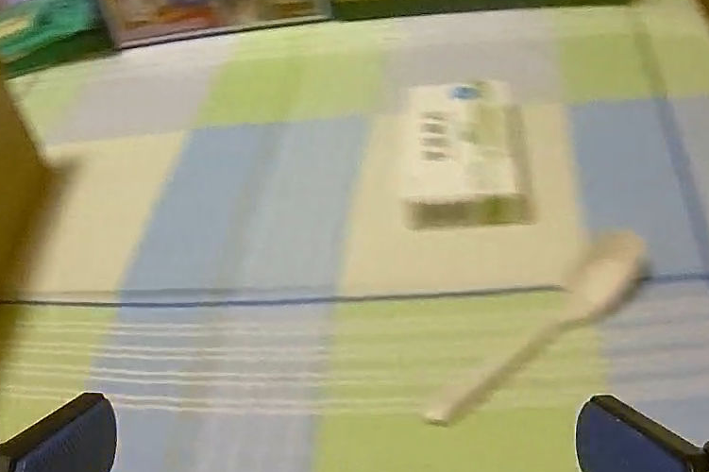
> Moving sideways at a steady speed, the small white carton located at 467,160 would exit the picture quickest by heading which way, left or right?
right
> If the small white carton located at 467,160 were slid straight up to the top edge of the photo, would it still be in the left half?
no
